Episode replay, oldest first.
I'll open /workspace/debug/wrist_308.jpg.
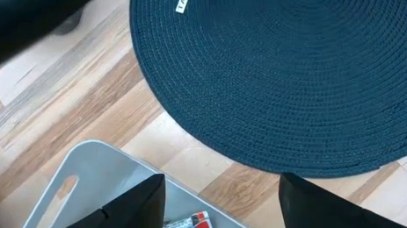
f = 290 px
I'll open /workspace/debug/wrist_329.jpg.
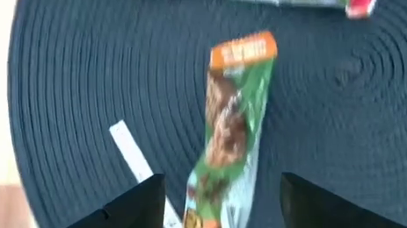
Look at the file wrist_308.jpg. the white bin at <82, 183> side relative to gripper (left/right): left
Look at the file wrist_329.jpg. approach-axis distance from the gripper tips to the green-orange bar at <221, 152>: 2 cm
